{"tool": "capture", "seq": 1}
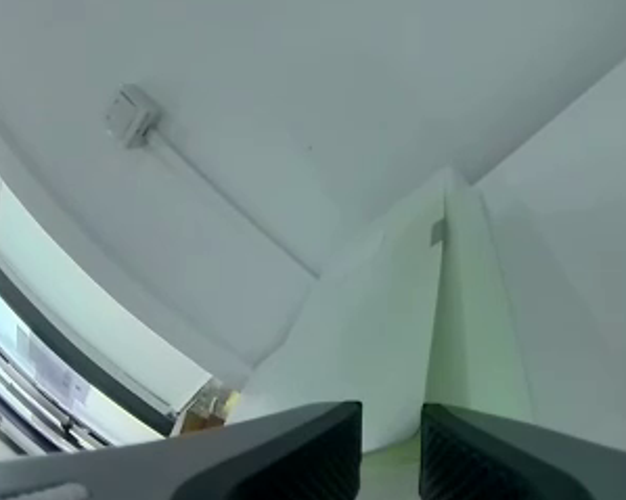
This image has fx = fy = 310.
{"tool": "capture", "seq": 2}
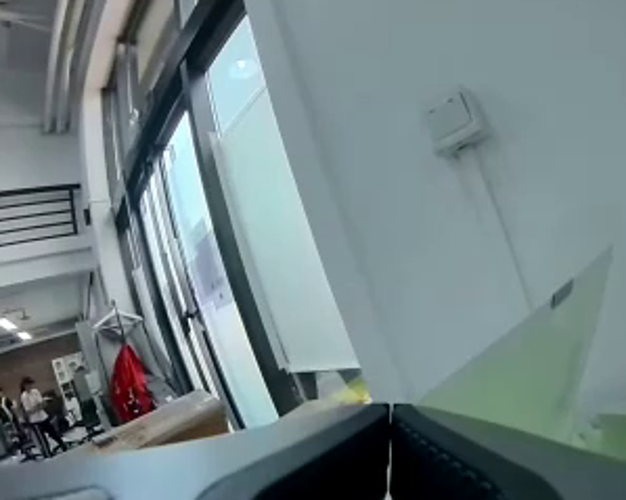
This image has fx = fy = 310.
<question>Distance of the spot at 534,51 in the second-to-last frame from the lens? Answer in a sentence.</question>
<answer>The spot at 534,51 in the second-to-last frame lies at roughly 35.9 cm from the camera.</answer>
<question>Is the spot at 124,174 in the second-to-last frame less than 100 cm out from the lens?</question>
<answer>Yes.</answer>
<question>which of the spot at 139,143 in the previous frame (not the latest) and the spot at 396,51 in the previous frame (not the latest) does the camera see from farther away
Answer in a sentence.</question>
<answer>For the spot at 139,143 in the previous frame (not the latest) versus the spot at 396,51 in the previous frame (not the latest), the deeper object is the spot at 139,143 in the previous frame (not the latest).</answer>
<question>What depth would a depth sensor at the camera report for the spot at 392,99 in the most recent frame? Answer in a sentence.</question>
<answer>The range from the camera to the spot at 392,99 in the most recent frame is 52.3 cm.</answer>
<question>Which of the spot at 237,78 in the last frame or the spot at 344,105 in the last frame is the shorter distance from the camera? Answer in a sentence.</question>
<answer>Measured from the camera, the closer of the spot at 237,78 in the last frame and the spot at 344,105 in the last frame is the spot at 344,105 in the last frame.</answer>
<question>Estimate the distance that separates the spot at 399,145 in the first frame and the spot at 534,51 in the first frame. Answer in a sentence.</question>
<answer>Between the spot at 399,145 in the first frame and the spot at 534,51 in the first frame, the distance is 26.6 cm.</answer>
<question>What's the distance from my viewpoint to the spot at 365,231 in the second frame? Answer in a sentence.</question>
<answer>Judging by eye, the spot at 365,231 in the second frame is 61.3 cm from the camera.</answer>
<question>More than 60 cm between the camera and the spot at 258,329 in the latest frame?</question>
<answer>Yes.</answer>
